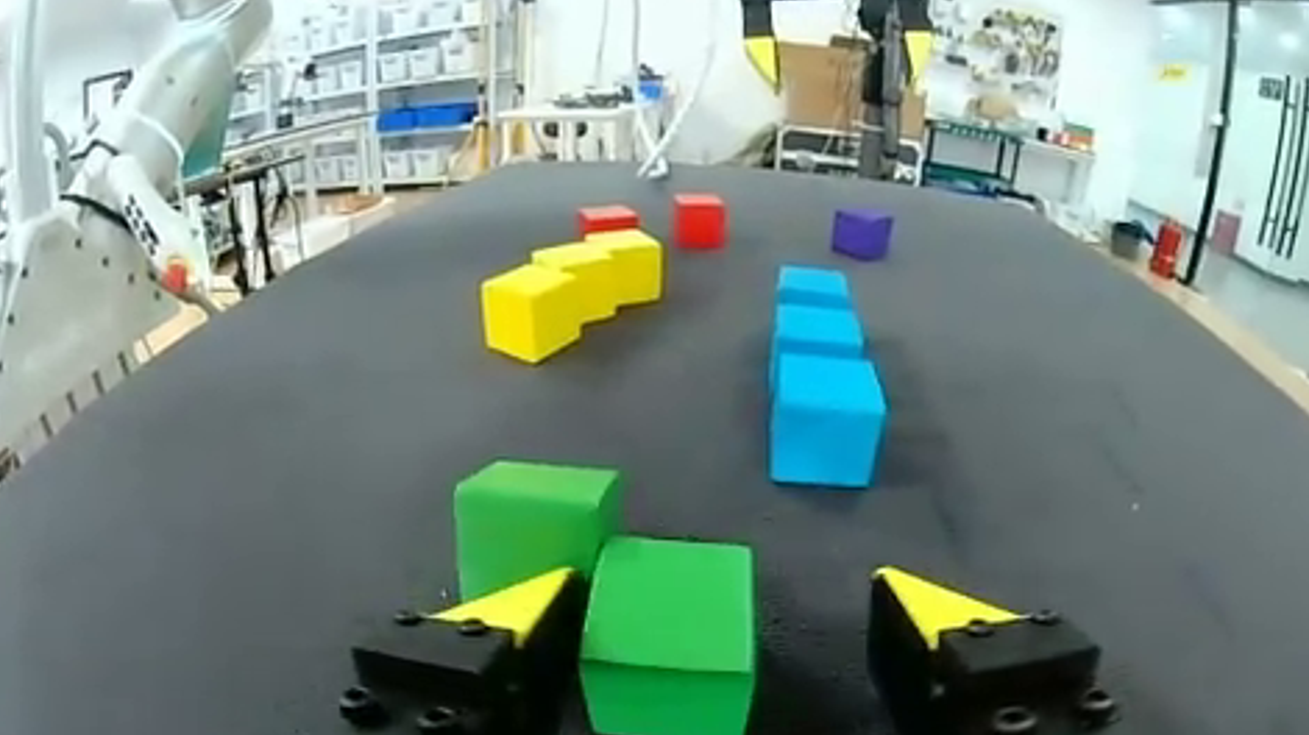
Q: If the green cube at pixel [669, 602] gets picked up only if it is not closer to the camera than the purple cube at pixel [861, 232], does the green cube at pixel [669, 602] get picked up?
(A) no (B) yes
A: A
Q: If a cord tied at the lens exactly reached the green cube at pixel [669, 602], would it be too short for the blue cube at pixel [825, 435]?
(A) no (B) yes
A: B
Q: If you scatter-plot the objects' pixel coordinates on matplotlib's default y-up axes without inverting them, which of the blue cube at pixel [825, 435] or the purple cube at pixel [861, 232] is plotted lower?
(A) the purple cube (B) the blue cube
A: A
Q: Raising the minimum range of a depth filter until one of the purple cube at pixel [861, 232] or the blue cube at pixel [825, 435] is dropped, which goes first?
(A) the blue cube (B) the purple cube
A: A
